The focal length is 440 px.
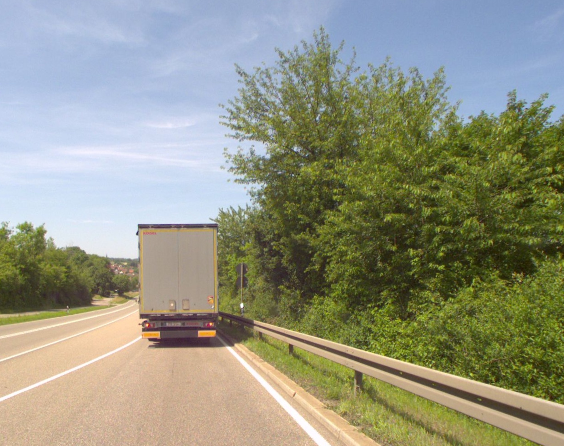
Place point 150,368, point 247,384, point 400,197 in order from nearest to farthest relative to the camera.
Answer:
1. point 247,384
2. point 150,368
3. point 400,197

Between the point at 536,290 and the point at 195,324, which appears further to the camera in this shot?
the point at 195,324

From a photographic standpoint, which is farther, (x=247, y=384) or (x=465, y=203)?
(x=465, y=203)

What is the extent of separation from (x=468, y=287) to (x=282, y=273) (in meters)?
14.0

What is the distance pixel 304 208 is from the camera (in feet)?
54.7

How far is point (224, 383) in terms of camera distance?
25.1 ft

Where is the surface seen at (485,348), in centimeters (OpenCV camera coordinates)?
(299, 192, 733)

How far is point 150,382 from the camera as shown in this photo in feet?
25.0

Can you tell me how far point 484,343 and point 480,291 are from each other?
5.51ft

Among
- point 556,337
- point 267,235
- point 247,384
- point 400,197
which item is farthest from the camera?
point 267,235

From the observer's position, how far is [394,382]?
5.19 metres

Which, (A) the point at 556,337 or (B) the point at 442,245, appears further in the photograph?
(B) the point at 442,245

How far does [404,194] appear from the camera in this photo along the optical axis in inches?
439

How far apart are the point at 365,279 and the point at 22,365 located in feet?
31.0

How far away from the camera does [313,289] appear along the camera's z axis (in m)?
18.4

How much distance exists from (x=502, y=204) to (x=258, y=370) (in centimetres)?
551

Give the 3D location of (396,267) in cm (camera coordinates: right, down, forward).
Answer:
(300, 127, 1314)

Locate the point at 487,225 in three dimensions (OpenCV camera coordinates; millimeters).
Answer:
(4184, 155, 10708)

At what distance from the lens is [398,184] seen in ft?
35.3

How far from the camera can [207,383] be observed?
7.54 m

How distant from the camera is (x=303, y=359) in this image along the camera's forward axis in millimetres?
9888

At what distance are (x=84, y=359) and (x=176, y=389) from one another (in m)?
4.78

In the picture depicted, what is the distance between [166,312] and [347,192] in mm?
6474
